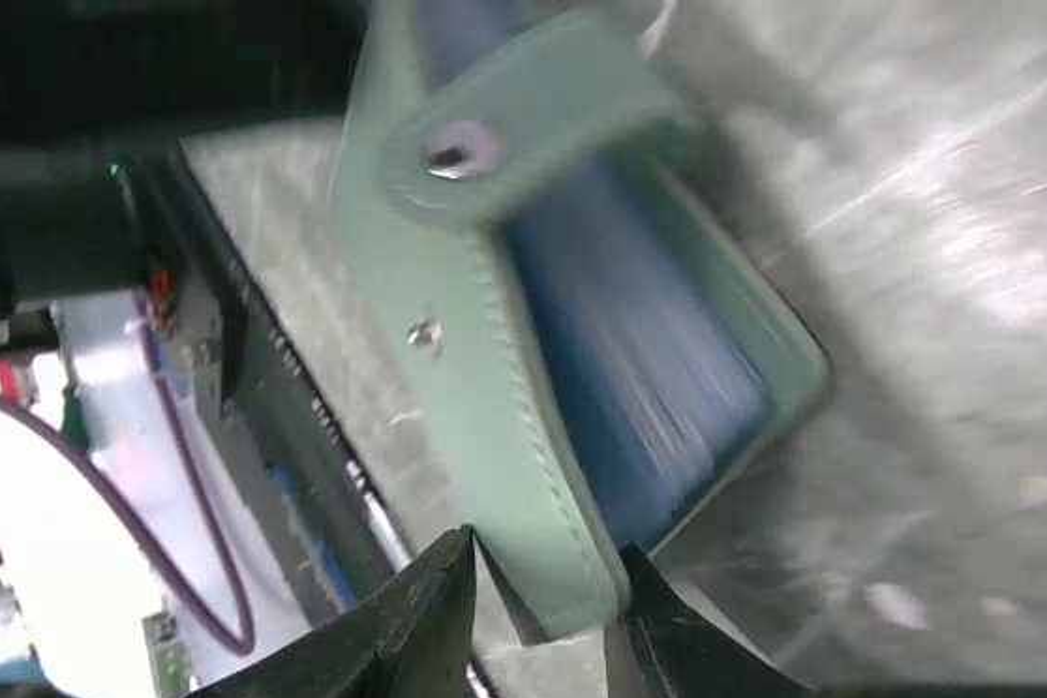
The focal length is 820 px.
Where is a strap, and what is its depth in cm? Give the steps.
Pixel: (565, 94)
Opposite edges: (384, 170), (654, 71)
Size in the image = sqrt((654 - 384)^2 + (170 - 71)^2) = 288 px
Actual size ≈ 3.8 cm
Depth = focal length * actual size / size in the image = 820 * 3.8 / 288 = 10.8 cm
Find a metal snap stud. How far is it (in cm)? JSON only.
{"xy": [466, 151], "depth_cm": 10.4}
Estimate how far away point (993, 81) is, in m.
0.088
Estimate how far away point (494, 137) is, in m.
0.104
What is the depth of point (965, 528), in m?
0.106
